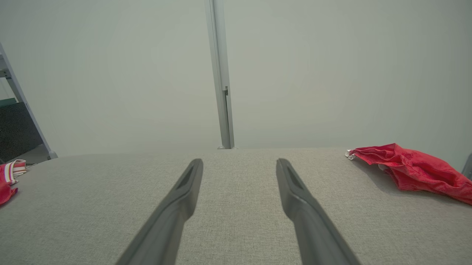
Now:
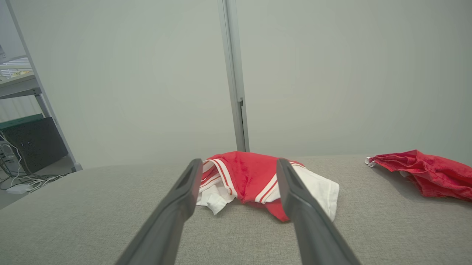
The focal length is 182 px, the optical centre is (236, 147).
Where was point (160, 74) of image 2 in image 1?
[140, 58]
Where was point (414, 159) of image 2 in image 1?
[392, 152]
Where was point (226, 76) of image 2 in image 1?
[211, 62]
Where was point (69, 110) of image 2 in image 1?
[42, 94]
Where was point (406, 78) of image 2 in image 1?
[390, 73]
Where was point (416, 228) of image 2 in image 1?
[390, 221]
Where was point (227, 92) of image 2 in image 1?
[211, 80]
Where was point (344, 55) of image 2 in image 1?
[331, 46]
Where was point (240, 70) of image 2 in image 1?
[225, 56]
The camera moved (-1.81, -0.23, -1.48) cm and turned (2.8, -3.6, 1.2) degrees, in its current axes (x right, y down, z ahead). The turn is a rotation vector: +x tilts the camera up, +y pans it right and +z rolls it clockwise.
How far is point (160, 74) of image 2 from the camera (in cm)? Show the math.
Match in image 1: (140, 58)
Lens distortion: small
Without the rotation = (140, 58) rotated by (-2.8, 3.6, -1.2) degrees = (154, 73)
Shift in x = 154 - 160 = -6 px, too small to triangulate
Estimated depth ≈ 76.9 cm
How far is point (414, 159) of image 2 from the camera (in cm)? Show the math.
Match in image 1: (392, 152)
Lens distortion: too large to triangulate
Estimated depth ≈ 28.9 cm
